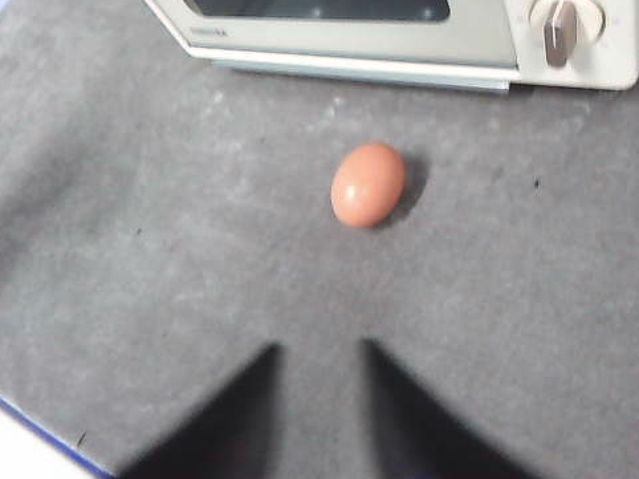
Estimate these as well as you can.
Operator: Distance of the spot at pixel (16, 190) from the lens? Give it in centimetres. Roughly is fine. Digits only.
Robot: 58
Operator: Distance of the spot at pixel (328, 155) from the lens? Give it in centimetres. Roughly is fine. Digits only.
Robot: 44
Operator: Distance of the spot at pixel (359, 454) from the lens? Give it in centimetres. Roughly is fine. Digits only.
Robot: 32
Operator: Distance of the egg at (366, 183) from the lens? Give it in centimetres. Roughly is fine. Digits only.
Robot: 36
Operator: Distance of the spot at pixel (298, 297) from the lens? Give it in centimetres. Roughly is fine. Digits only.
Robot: 39
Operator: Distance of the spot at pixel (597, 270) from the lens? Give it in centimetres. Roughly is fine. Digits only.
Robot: 32
